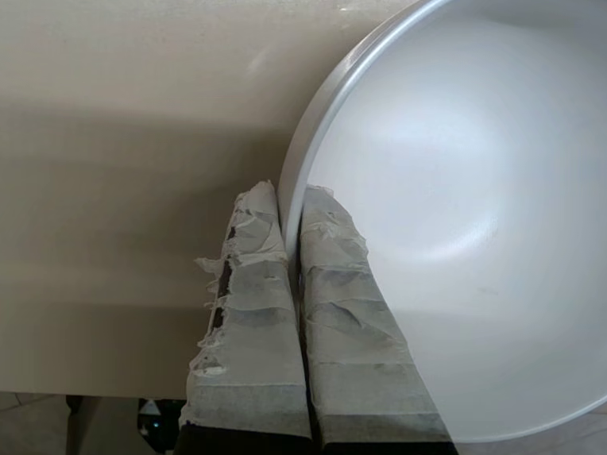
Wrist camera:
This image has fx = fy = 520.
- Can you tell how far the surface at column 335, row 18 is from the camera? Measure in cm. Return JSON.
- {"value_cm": 16.5}
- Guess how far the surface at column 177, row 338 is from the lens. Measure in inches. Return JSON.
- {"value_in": 7.3}
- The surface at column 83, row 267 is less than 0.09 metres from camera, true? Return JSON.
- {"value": false}
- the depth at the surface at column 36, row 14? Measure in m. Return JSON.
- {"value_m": 0.142}
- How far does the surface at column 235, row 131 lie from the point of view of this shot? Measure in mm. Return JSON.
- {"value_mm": 168}
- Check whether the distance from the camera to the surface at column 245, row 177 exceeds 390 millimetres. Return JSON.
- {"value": false}
